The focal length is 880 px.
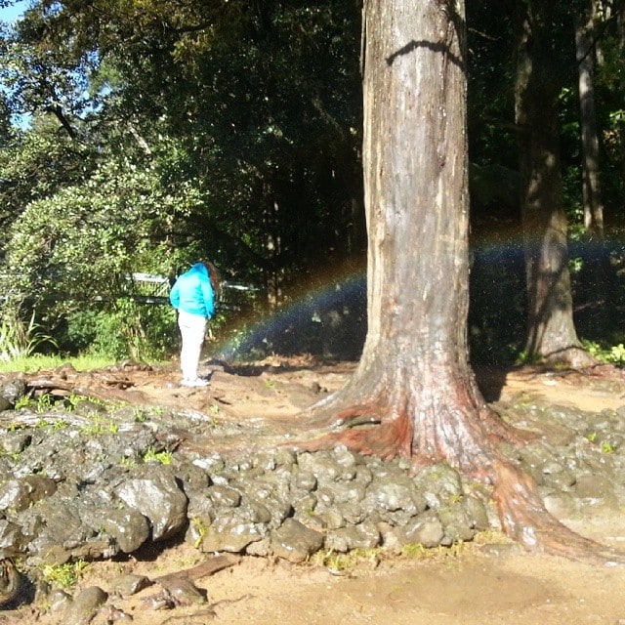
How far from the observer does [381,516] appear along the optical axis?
723 cm

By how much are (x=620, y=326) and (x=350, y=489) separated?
11.2 m

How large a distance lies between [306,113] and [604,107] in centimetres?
664

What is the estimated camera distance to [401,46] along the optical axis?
326 inches

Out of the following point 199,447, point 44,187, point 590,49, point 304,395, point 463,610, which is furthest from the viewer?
point 44,187

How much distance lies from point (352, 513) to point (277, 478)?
68 centimetres

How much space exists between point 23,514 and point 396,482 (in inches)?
120

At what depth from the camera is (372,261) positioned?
8641 mm

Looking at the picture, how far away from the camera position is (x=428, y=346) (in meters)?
8.32

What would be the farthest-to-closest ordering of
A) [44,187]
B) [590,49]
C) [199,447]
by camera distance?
1. [44,187]
2. [590,49]
3. [199,447]

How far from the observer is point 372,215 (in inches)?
336

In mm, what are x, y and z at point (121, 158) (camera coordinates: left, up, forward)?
(3261, 2627, 14945)

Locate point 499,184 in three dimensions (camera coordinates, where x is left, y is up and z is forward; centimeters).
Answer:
(-354, 243, 1656)

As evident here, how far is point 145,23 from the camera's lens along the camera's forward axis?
43.0 ft

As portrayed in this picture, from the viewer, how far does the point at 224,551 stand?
21.7 feet

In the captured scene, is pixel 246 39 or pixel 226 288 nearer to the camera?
pixel 246 39

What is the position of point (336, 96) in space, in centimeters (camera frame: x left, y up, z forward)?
(-38, 345, 1394)

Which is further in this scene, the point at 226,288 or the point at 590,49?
the point at 226,288

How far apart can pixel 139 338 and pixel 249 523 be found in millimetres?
11115

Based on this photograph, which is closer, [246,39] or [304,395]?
[304,395]

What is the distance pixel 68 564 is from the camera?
238 inches

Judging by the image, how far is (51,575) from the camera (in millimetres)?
5930

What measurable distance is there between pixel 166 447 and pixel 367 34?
4.49m
